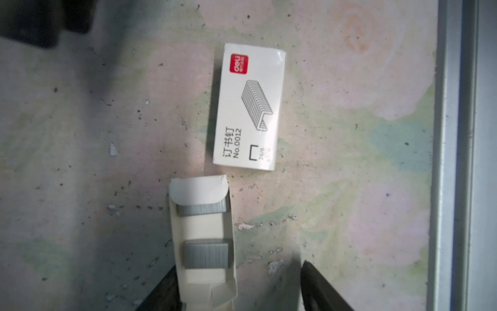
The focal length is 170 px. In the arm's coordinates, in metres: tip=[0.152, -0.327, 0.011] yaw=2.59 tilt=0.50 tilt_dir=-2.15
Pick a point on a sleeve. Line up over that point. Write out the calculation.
Sleeve: pixel (248, 110)
Going straight down, the gripper lands at: (240, 267)
Error right in the image ≈ 0.004 m
Error up in the image ≈ 0.077 m
Image right, in the arm's axes = (cos(yaw), sin(yaw)) = (cos(2.59), sin(2.59)) = (-0.852, 0.524)
Image up, in the arm's axes = (-sin(yaw), cos(yaw)) = (-0.524, -0.852)
Move = error right × image right + error up × image up = 0.004 × (-0.852, 0.524) + 0.077 × (-0.524, -0.852) = (-0.044, -0.064) m
New position = tip + move = (0.152, -0.327) + (-0.044, -0.064) = (0.108, -0.391) m
Length of the move = √((-0.044)² + (-0.064)²) = 0.078 m
Already lined up (within 0.02 m)? 0.078 ≥ 0.02, so no
